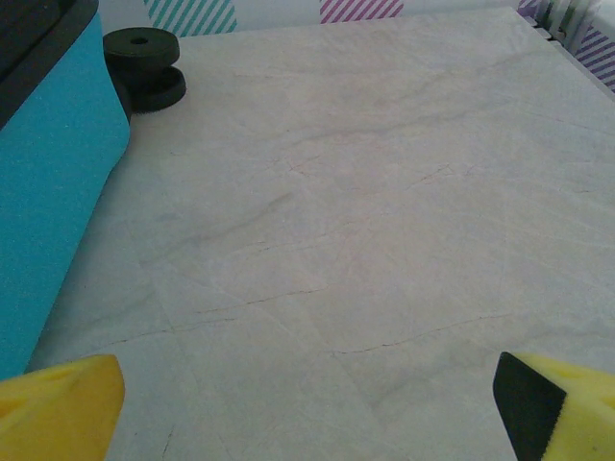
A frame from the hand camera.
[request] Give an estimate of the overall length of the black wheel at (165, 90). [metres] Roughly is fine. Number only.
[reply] 0.05
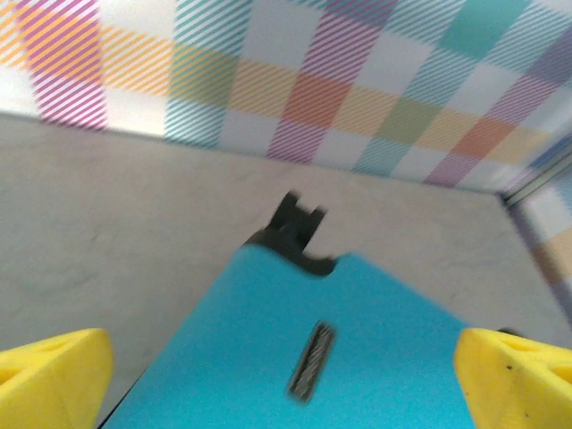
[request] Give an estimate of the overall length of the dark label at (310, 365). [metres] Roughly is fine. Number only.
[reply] 0.05
